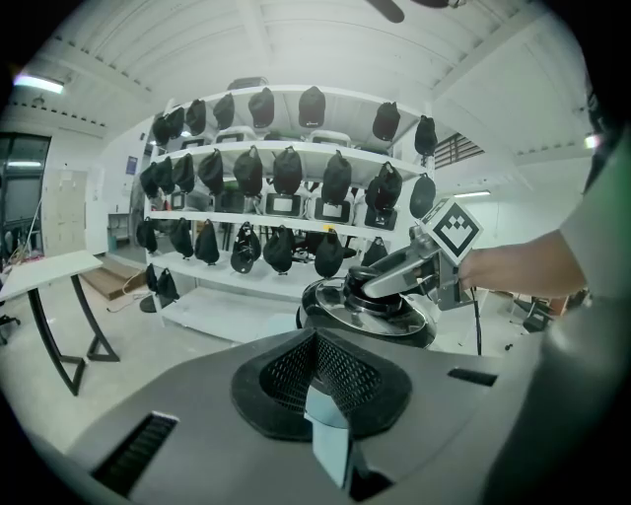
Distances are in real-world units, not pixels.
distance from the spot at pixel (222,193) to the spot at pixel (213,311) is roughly 39.5 inches
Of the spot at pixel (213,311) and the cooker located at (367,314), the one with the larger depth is the spot at pixel (213,311).
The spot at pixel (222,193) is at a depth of 34.7 inches.
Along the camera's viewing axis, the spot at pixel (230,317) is 44.6 inches out.
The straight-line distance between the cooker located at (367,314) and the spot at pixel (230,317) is 51.0 inches.
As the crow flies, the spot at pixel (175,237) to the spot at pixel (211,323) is 28.7 inches.
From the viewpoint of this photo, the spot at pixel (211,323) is 40.0 inches away.
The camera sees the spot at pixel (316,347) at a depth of 3.8 inches.
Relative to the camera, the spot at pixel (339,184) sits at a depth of 25.8 inches.
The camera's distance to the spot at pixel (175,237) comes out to 27.9 inches.
